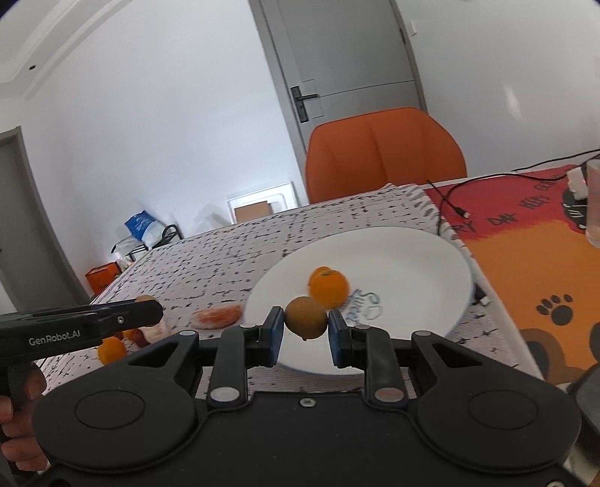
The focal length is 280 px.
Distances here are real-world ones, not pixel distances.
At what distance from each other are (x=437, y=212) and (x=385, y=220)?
0.084 m

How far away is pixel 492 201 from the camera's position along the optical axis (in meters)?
0.390

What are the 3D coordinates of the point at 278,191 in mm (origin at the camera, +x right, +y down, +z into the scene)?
(-195, -363, 1789)

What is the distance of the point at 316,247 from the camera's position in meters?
0.327

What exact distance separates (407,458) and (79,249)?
3.101 metres

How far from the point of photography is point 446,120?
1255 mm

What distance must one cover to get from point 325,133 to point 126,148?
1.767m

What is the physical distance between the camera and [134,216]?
179.0 centimetres

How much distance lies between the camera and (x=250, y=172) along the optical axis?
176.5cm

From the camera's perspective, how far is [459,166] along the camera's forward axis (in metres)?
0.694

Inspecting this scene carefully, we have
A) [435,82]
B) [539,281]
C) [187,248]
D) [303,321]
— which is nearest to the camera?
[303,321]

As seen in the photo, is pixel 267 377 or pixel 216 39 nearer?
pixel 267 377

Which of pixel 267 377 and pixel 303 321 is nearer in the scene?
pixel 303 321

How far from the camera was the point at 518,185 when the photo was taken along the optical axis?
1.361 ft

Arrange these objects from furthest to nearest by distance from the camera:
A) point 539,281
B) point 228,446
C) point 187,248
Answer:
1. point 187,248
2. point 539,281
3. point 228,446

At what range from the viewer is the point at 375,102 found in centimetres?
150.4

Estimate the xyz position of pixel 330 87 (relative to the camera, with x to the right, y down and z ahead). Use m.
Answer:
(0.134, -0.963, 1.481)

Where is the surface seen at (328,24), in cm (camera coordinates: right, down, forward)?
(12.4, -135.1, 129.0)

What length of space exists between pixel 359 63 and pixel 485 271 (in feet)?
5.287

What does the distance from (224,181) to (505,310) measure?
1843 millimetres

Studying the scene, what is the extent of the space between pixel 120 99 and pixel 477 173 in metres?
2.358

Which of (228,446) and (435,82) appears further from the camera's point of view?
(435,82)

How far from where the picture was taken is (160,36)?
52.00 inches
